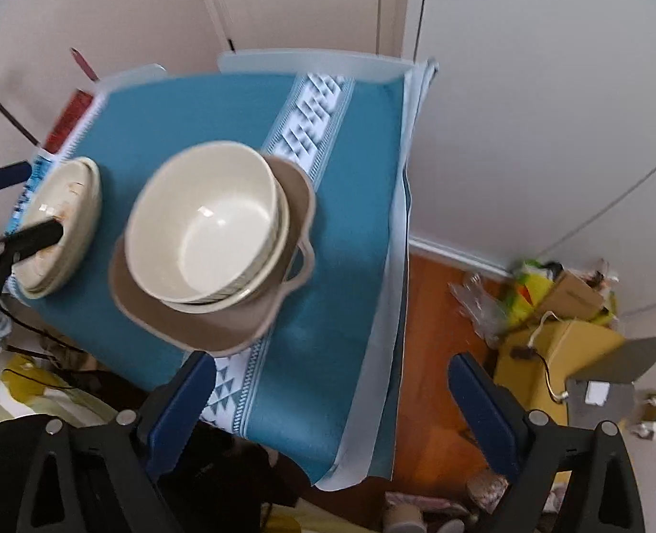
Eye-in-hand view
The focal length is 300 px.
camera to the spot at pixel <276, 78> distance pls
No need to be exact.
331 mm.
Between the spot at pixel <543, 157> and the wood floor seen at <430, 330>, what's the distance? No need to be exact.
641 mm.
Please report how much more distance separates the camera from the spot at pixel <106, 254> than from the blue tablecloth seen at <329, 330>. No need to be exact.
47 mm.
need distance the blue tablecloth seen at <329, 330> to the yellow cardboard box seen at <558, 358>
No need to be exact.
557 mm.
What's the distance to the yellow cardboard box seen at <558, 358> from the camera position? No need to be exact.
457 mm.
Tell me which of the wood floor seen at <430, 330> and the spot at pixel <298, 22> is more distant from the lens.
The spot at pixel <298, 22>.
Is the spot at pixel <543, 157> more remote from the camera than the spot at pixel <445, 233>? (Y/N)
N.
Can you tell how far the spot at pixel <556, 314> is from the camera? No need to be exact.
625 mm.
